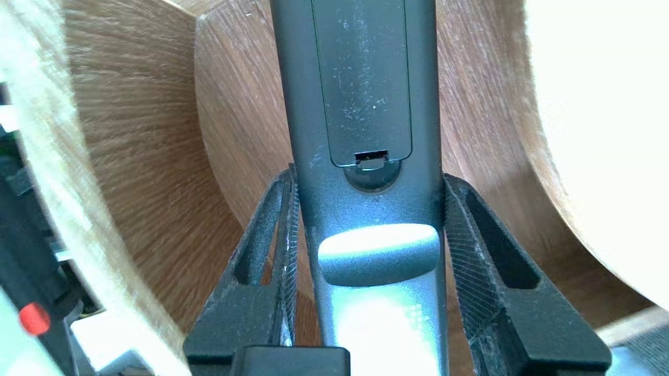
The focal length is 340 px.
Okay, point (322, 32) versus point (503, 154): which one's closer to the camera?
Point (322, 32).

From point (322, 32), how far is the dark remote seen at (366, 78) (cm)?
That's roughly 1.6 centimeters.

Give an estimate of the distance between point (342, 261) and point (233, 70). Measure in cm.
They're about 14.7 centimeters apart.

